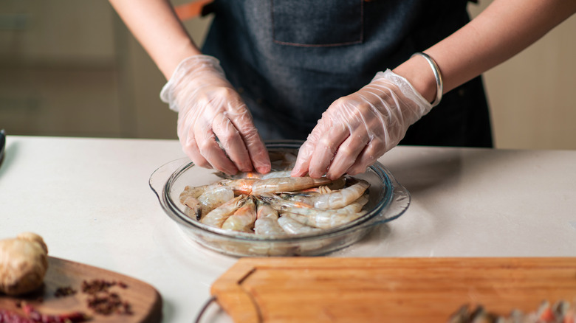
Check which of the clear plastic glove located at (361, 128) and the glass pie dish located at (286, 245) is farther from the camera. -> The clear plastic glove is further.
Check which of the silver bangle bracelet and the raw shrimp located at (323, 214) is farther from the camera. -> The silver bangle bracelet is further.
Check which of the spot at pixel (570, 199) and the spot at pixel (477, 122) is farther from the camera. -> The spot at pixel (477, 122) is further.
What is the depth value of the pile of shrimp located at (277, 203)? Round it. -> 76 cm, roughly.
